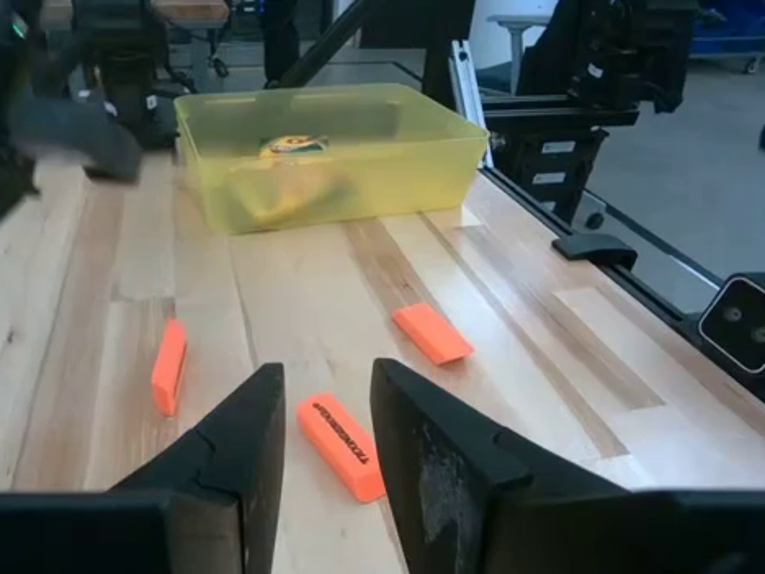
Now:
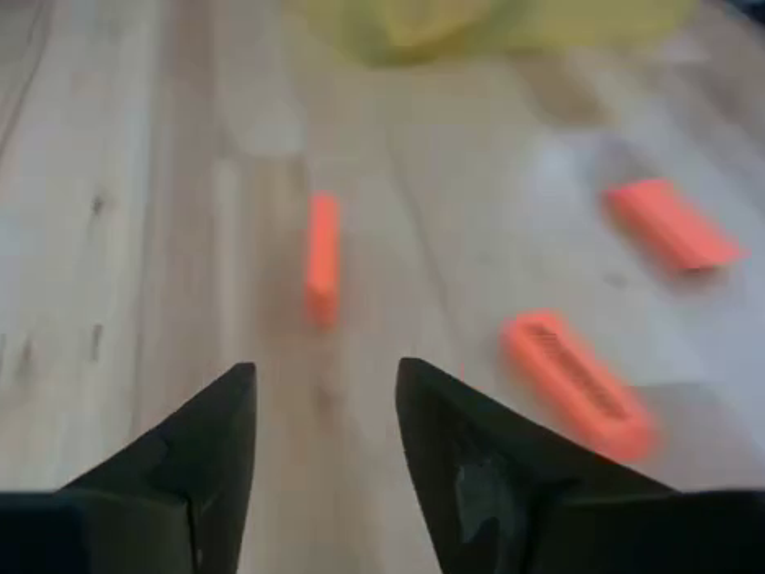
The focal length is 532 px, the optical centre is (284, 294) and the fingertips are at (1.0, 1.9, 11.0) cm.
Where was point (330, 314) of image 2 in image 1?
[171, 406]
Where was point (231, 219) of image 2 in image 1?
[112, 344]
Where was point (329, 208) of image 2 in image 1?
[178, 331]
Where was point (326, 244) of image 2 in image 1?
[172, 356]
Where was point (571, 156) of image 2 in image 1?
[373, 290]
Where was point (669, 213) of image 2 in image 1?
[426, 325]
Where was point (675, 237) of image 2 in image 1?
[427, 343]
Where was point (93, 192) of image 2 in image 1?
[9, 329]
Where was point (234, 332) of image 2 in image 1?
[101, 423]
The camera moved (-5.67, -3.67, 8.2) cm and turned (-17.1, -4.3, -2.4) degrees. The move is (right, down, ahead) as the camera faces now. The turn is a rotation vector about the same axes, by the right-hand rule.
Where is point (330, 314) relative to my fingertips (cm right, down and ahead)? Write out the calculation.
Match in image 1: (171, 406)
Lens distortion: small
Without the rotation = (171, 406) rotated by (17.1, 4.3, 2.4) degrees = (213, 241)
Shift in x = 213 - 330 = -117 px
Pixels from centre = 213 - 284 = -71 px
Depth = (focal length * move right - pixels from centre * move ahead) / shift = (532 * (-5.67) - (-71) * 8.2) / (-117) = (-3016.44 - (-582.2)) / (-117) = -2434.24 / (-117) = 20.8 cm
Right of the camera = (x - centre x) * depth / focal length = (330 - 284) * 20.8 / 532 = 1.8 cm
Down from the camera = (y - centre y) * depth / focal length = (314 - 294) * 20.8 / 532 = 0.8 cm
Offset = (right, down, depth) - fingertips = (1.8, 0.8, 20.8) - (1.0, 1.9, 11.0) = (0.8, -1.1, 9.8) cm
Between the fingers? no
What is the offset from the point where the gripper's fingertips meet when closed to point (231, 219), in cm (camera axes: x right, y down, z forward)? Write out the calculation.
Match in image 1: (112, 344)
Lens distortion: small
Without the rotation = (112, 344) rotated by (17.1, 4.3, 2.4) degrees = (154, 178)
Shift in x = 154 - 231 = -77 px
Pixels from centre = 154 - 284 = -130 px
Depth = (focal length * move right - pixels from centre * move ahead) / shift = (532 * (-5.67) - (-130) * 8.2) / (-77) = (-3016.44 - (-1066)) / (-77) = -1950.44 / (-77) = 25.3 cm
Right of the camera = (x - centre x) * depth / focal length = (231 - 284) * 25.3 / 532 = -2.5 cm
Down from the camera = (y - centre y) * depth / focal length = (219 - 294) * 25.3 / 532 = -3.6 cm
Offset = (right, down, depth) - fingertips = (-2.5, -3.6, 25.3) - (1.0, 1.9, 11.0) = (-3.5, -5.5, 14.3) cm
Between the fingers? no
